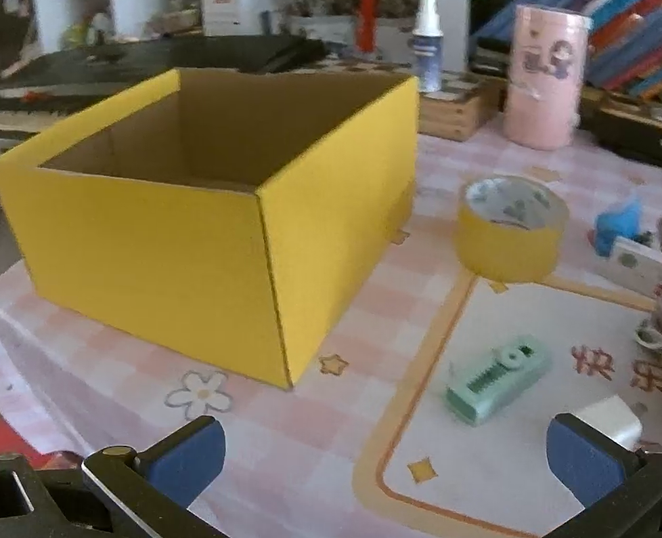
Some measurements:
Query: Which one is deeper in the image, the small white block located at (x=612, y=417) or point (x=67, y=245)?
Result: It would be point (x=67, y=245).
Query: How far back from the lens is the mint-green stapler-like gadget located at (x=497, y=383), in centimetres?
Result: 24.3 cm from the camera.
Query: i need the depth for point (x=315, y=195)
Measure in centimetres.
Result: About 24.5 cm from the camera.
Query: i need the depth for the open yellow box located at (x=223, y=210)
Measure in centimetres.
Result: I'd estimate 21.2 cm.
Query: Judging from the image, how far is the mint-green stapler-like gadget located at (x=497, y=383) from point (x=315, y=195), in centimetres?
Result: About 13.1 cm, straight-line.
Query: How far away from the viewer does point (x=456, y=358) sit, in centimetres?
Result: It's 27.9 cm away.
